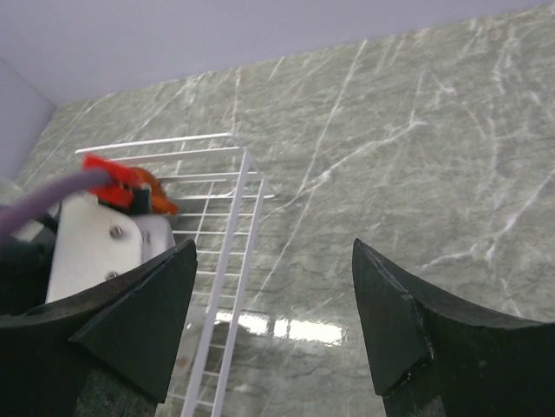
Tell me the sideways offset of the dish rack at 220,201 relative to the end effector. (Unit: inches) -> 3.6 inches to the left
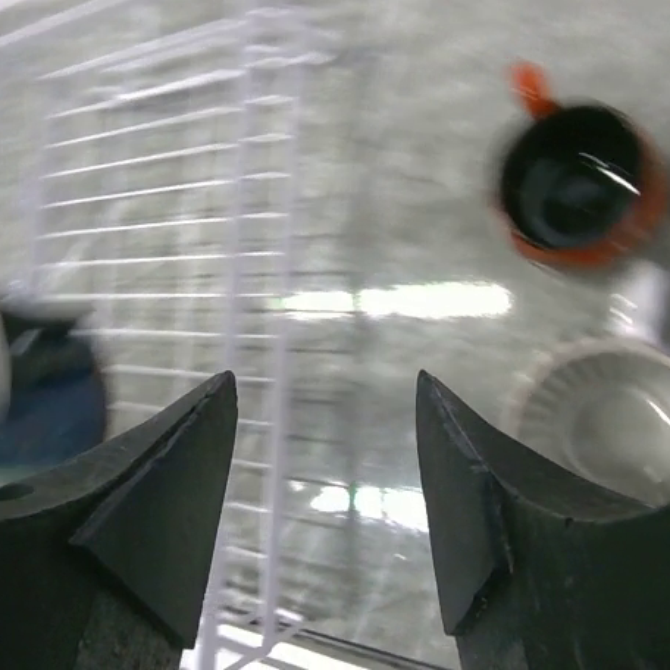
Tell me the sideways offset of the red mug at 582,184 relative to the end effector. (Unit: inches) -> 5.2 inches to the right
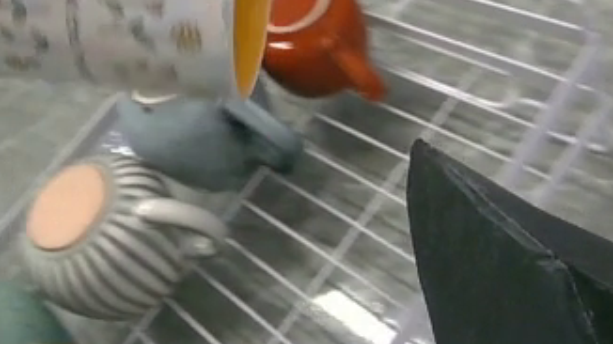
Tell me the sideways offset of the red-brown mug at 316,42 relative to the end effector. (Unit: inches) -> 2.5 inches to the right
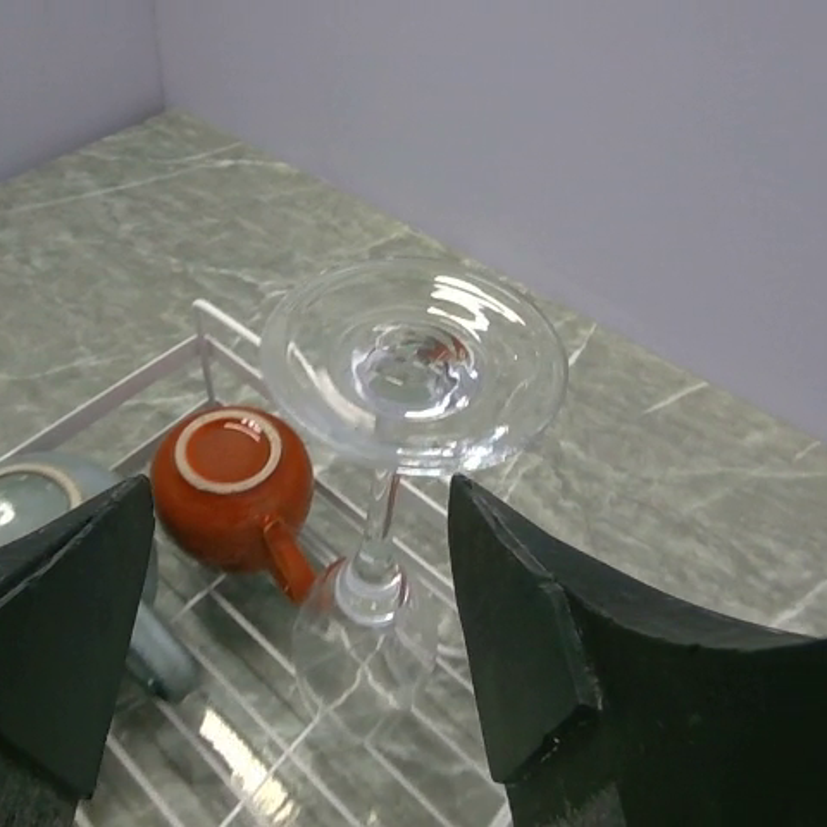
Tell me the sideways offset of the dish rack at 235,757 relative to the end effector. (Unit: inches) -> 1.4 inches to the left
